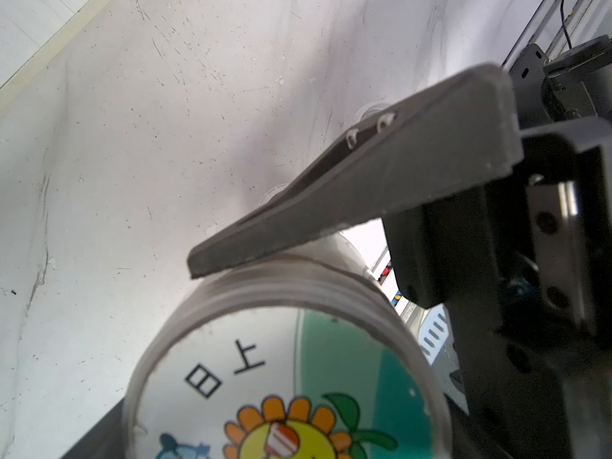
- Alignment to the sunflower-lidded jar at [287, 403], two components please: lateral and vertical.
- Left by 0.000 m / up by 0.019 m
